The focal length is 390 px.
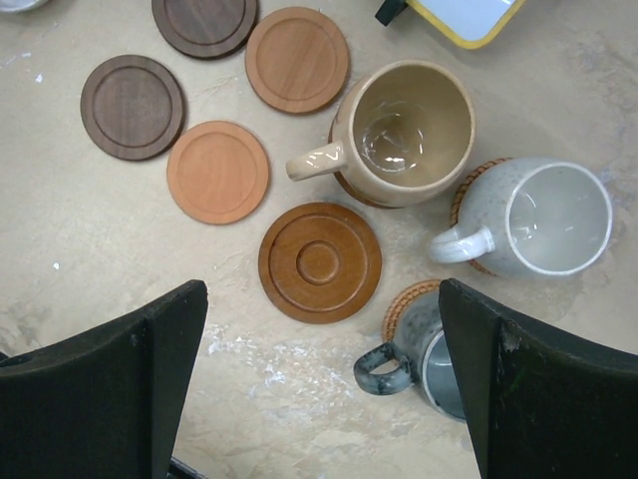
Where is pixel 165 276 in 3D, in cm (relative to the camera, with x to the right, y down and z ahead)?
(-14.6, 2.9, 35.6)

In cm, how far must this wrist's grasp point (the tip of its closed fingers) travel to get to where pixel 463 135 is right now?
17.6

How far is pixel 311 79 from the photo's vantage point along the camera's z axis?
1.110 ft

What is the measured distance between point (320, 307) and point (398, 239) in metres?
0.09

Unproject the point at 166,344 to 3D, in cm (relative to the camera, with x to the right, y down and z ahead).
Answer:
(-4.6, 2.9, 11.2)

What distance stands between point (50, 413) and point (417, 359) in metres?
0.25

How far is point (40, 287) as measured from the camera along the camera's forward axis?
1.162 feet

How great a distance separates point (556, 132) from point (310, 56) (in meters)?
0.23

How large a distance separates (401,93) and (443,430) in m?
0.31

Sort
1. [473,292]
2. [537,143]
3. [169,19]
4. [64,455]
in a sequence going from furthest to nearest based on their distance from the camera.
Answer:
1. [537,143]
2. [169,19]
3. [473,292]
4. [64,455]

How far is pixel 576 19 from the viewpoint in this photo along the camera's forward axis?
1.135 ft

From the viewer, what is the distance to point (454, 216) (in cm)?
35.3

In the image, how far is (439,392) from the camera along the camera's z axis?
306 mm

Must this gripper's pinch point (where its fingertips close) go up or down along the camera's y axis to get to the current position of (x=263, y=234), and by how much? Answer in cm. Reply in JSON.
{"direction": "up", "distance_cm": 2.5}

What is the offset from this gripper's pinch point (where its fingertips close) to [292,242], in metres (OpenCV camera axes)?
(-0.028, -0.017, 0.199)

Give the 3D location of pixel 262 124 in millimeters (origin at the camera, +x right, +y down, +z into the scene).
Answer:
(-56, -107, 346)

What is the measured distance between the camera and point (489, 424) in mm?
106

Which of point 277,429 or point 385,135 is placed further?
point 277,429

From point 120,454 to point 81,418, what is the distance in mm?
20

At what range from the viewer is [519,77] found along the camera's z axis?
1.145 feet

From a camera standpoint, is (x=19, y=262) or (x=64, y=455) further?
(x=19, y=262)

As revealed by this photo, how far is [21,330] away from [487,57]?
493 mm

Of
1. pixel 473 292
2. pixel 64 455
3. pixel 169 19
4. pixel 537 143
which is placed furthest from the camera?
pixel 537 143

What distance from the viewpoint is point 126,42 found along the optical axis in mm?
337

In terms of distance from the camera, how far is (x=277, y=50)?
1.101ft

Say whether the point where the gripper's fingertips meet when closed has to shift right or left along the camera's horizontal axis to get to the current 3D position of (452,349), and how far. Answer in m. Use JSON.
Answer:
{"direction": "right", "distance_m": 0.045}

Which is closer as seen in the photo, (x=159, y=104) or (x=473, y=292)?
(x=473, y=292)
